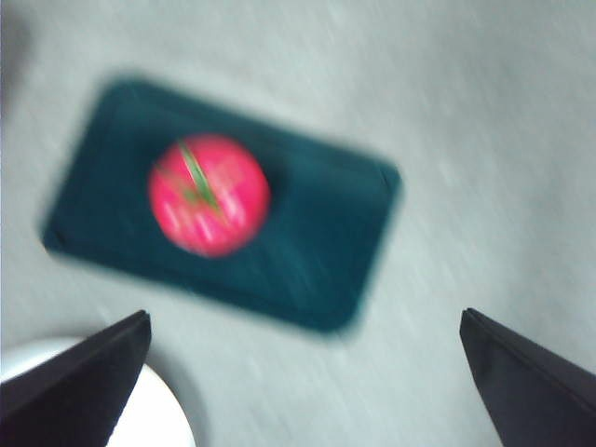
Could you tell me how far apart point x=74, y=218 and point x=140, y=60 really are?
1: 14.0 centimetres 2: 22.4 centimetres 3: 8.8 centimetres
1
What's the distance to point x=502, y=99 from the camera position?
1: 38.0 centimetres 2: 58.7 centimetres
1
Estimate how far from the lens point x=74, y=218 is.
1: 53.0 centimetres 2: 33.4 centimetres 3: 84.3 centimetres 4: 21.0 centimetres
2
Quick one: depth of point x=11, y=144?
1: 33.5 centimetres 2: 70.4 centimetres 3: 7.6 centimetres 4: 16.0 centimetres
1
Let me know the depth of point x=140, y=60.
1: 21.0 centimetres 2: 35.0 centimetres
2
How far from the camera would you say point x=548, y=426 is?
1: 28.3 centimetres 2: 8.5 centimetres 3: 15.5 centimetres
2
